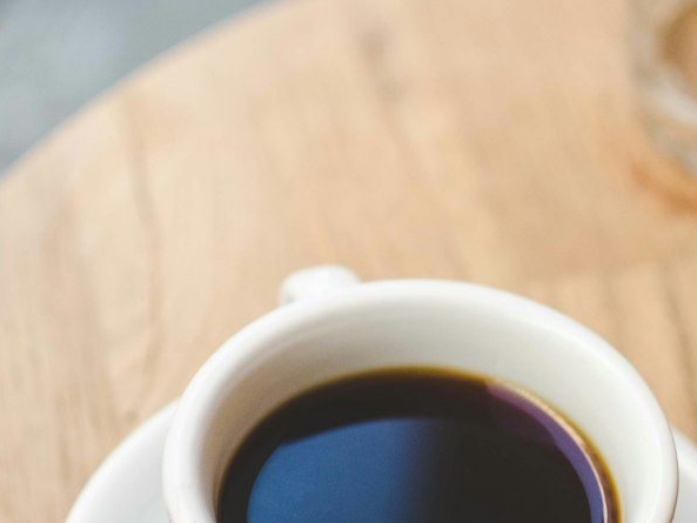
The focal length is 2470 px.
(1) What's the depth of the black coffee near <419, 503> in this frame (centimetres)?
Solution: 50.0 centimetres
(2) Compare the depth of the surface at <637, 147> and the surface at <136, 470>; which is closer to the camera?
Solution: the surface at <136, 470>
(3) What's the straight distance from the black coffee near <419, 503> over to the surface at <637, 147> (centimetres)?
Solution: 19.1 centimetres
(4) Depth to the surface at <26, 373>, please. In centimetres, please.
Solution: 58.8 centimetres
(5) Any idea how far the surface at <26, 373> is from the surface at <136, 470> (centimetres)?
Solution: 6.3 centimetres
